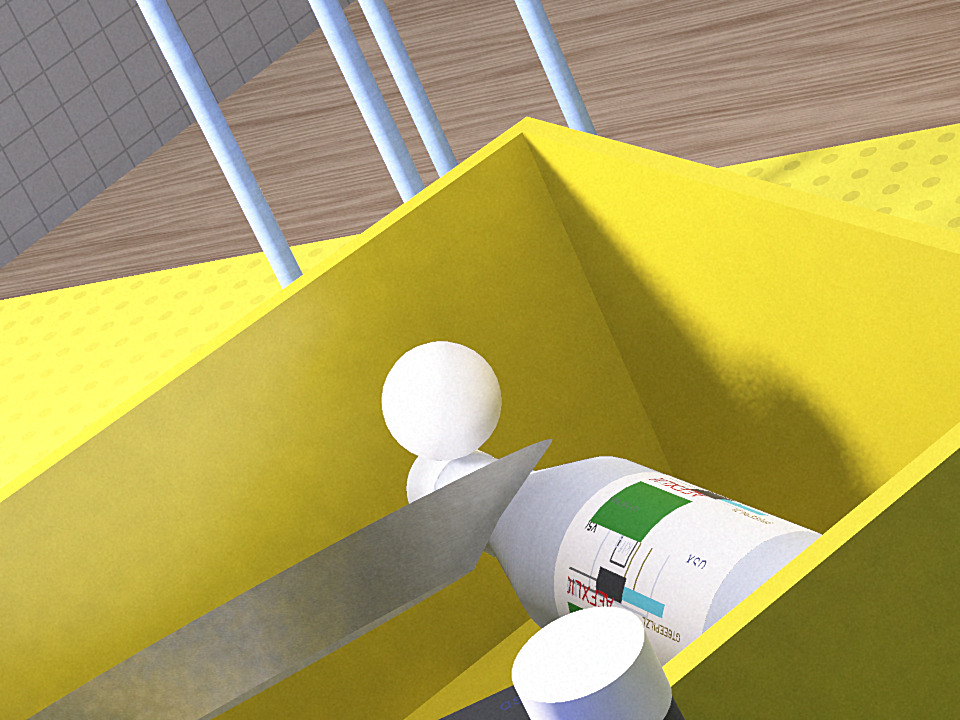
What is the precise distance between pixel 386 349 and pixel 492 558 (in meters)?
0.097

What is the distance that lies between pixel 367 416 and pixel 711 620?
0.228 metres

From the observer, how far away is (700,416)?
959 millimetres

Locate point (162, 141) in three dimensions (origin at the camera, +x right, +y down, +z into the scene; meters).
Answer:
(-0.444, -0.306, 3.705)

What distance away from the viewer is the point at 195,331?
4.307 feet

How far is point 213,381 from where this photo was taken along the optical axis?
0.891 m

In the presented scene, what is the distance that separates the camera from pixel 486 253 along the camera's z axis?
93.9 cm

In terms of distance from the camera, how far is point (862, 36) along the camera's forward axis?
3132 millimetres

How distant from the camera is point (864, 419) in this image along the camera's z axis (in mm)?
859

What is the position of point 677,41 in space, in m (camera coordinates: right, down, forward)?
(0.248, -0.400, 3.324)

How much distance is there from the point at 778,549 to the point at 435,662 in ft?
0.859

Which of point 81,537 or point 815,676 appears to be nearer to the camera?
point 815,676

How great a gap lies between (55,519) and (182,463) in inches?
1.89

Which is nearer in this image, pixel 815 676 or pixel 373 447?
pixel 815 676

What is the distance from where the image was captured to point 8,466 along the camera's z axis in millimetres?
1271

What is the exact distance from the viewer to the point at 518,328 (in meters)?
0.955

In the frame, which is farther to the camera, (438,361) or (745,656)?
(438,361)
